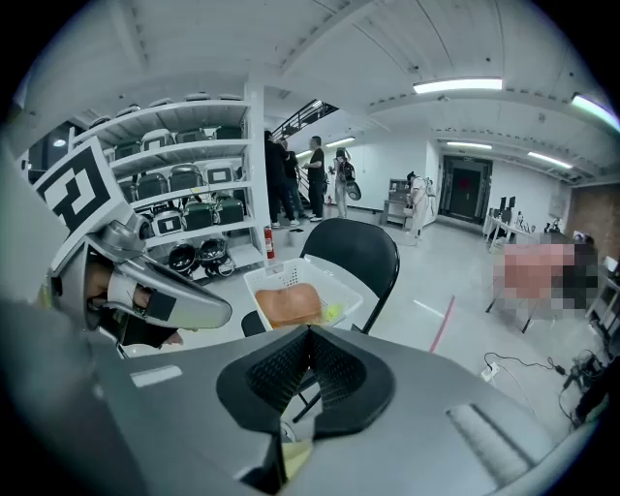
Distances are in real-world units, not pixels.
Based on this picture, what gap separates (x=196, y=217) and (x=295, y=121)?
18.988 ft

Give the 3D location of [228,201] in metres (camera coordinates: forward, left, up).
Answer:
(1.369, 0.855, 0.527)

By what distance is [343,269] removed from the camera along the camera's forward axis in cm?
178.2

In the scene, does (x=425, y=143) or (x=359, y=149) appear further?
(x=359, y=149)

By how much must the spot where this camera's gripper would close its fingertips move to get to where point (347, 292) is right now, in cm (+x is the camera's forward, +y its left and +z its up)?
(32.3, -11.9, -6.7)

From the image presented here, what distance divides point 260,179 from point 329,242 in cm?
162.5

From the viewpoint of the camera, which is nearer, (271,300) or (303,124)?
(271,300)

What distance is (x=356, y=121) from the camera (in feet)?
10.307

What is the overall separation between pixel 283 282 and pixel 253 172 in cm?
163.1

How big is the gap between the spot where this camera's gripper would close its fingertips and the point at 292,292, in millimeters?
503

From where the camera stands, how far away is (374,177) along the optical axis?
3.899 metres

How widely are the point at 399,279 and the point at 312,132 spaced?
201.30 inches

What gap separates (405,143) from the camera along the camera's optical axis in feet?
9.435

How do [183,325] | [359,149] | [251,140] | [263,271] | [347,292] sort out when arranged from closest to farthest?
[183,325], [347,292], [263,271], [251,140], [359,149]

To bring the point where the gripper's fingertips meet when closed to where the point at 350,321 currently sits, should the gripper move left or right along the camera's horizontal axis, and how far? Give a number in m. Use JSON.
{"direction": "right", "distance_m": 0.117}

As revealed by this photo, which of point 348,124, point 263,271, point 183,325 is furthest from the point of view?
point 348,124

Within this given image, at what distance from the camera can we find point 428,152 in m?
2.637

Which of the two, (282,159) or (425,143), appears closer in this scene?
(282,159)

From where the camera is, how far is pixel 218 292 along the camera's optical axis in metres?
1.361

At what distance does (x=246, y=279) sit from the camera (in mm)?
499

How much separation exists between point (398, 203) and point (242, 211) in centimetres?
371.5

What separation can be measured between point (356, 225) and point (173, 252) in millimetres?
1859

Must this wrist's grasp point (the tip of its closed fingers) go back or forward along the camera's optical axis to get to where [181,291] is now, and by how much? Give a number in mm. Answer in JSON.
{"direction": "back", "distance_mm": 19}

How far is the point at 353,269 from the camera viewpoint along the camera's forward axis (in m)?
0.503

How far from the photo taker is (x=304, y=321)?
16.25 inches

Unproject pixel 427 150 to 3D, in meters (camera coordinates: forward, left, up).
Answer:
(2.583, -2.875, 2.498)

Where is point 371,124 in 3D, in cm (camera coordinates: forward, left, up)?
(315.4, -171.2, 358.6)
